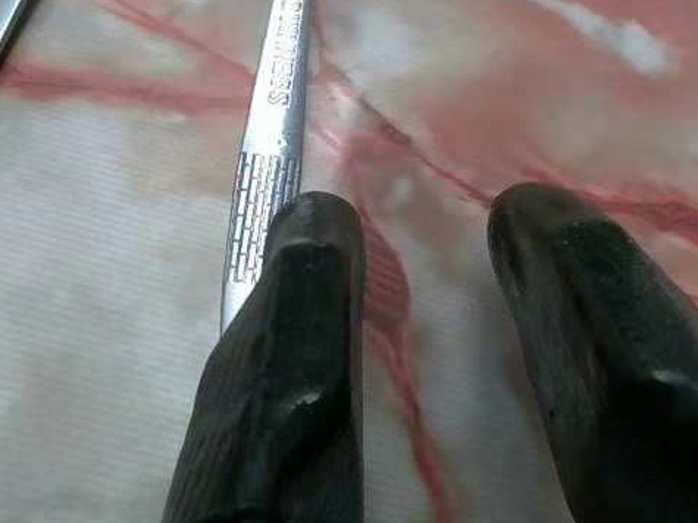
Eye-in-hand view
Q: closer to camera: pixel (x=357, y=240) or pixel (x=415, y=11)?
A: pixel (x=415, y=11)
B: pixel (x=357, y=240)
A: B
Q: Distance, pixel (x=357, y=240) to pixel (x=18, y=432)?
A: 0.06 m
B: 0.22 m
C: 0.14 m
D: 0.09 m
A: A
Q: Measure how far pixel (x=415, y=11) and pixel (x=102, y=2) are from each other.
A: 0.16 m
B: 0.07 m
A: B
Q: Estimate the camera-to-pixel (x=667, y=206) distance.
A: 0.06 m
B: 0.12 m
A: B
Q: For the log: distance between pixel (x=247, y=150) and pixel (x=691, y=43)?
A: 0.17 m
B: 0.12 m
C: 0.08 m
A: B
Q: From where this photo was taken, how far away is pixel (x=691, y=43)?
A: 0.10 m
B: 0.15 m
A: B
